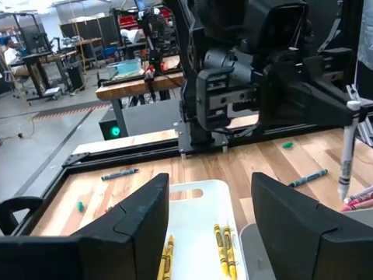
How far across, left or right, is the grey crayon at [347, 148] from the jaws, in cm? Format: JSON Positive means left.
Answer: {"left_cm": -11.8}
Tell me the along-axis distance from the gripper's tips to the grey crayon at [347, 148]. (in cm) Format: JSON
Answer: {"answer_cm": 9.4}
